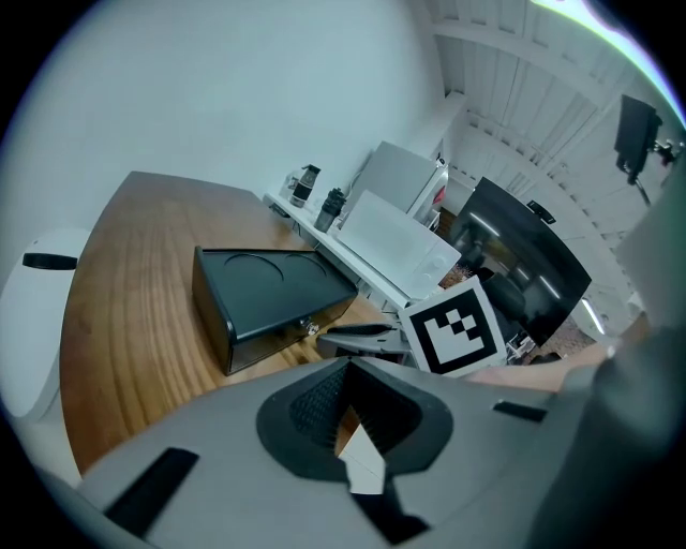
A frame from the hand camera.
[request] How far is pixel (450, 207) located from pixel (233, 320)?
[A] 231.5 centimetres
[B] 161.7 centimetres
[C] 331.5 centimetres
[D] 474.7 centimetres
[reply] D
[request] depth from camera for pixel (218, 191)
[A] 29.9 centimetres
[B] 52.0 centimetres
[reply] B
[request] Would you say pixel (233, 320) or pixel (446, 256) is farther from the camera?
[A] pixel (233, 320)
[B] pixel (446, 256)
[reply] B
[request] Pixel (446, 256) is how far from pixel (424, 192)?
[A] 46.9 centimetres
[B] 67.8 centimetres
[C] 32.4 centimetres
[reply] B
